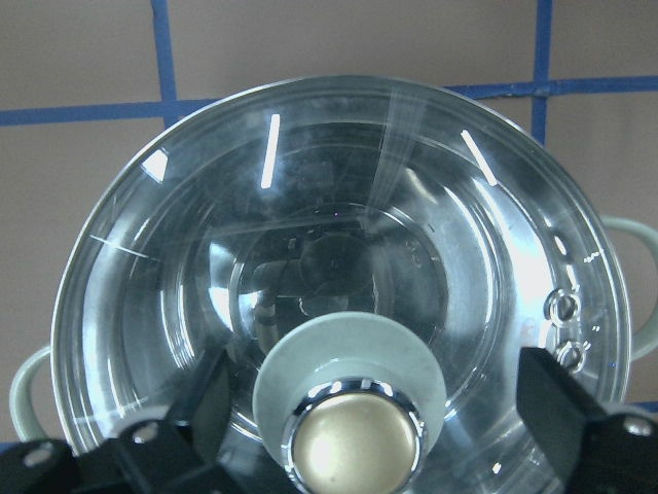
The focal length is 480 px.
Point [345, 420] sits 5.5 inches from the camera.
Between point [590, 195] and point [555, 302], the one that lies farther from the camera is point [590, 195].
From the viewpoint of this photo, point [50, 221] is 12.9 inches away.
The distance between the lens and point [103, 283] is 7.8 inches.
